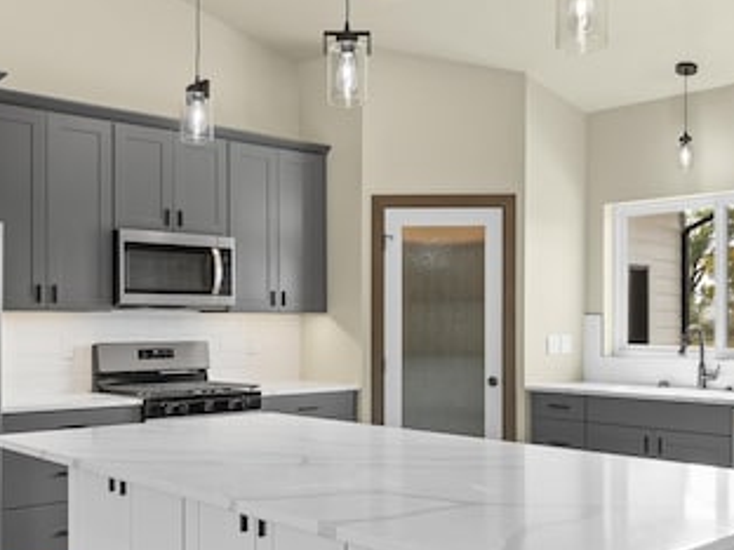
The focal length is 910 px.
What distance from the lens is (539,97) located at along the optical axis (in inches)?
225

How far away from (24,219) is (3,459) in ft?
3.99

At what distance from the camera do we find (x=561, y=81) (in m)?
5.64

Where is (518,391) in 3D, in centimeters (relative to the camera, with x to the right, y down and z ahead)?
(93, 71, 552)

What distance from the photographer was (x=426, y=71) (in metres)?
5.71

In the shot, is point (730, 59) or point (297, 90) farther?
point (297, 90)

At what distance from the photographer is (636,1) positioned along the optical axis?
4.48 metres

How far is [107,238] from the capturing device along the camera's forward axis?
16.1 ft

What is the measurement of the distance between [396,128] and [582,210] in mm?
1384

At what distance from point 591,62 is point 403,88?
45.1 inches

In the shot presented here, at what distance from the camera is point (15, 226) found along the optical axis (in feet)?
15.0

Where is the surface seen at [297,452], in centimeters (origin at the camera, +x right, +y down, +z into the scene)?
(-20, 52, 264)

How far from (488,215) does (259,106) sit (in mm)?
1655

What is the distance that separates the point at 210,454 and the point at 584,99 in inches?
162

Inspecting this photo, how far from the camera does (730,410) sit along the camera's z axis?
4.65 metres

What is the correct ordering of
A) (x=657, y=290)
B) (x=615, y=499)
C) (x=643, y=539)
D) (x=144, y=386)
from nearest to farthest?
1. (x=643, y=539)
2. (x=615, y=499)
3. (x=144, y=386)
4. (x=657, y=290)

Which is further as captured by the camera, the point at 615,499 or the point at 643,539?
the point at 615,499

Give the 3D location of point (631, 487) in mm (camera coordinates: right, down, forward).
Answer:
(620, 500, 2110)

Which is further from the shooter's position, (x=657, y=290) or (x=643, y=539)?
(x=657, y=290)

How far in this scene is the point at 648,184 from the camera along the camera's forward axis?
19.0 ft

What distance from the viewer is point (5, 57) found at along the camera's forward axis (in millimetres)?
4876

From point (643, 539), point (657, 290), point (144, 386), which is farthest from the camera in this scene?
point (657, 290)

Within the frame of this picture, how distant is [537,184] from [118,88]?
2.58 metres
